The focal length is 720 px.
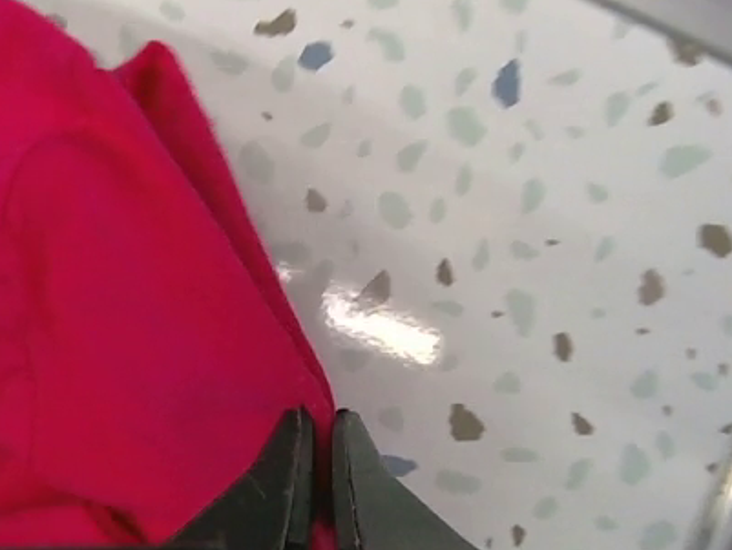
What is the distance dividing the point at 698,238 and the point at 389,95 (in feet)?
0.526

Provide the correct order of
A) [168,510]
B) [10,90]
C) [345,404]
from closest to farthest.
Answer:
[168,510] → [10,90] → [345,404]

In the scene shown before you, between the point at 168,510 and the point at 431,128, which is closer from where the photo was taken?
the point at 168,510

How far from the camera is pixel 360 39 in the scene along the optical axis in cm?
33.7

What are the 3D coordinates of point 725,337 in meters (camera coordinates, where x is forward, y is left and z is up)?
(0.348, -0.172, -0.030)

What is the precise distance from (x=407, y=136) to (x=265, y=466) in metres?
0.251

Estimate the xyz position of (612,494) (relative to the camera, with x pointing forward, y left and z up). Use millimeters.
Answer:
(340, -118, -105)

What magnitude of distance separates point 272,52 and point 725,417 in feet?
0.899

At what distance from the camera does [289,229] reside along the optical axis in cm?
33.0

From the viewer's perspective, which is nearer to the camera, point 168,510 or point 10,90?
point 168,510

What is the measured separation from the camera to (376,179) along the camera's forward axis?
0.335 m

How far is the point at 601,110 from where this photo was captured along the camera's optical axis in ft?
1.139

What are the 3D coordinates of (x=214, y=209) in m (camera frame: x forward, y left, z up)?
(0.261, 0.055, 0.023)

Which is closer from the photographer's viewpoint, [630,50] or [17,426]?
[17,426]

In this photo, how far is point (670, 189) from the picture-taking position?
0.349m

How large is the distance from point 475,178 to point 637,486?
0.544 ft

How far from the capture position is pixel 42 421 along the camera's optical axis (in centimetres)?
27.4

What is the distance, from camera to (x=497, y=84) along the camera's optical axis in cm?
34.3

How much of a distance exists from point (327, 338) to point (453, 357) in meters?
0.059

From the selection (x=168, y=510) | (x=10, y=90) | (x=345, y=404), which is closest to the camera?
(x=168, y=510)

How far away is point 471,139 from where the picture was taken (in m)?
0.340

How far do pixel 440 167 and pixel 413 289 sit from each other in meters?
0.058

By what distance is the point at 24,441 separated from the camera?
27.7 cm
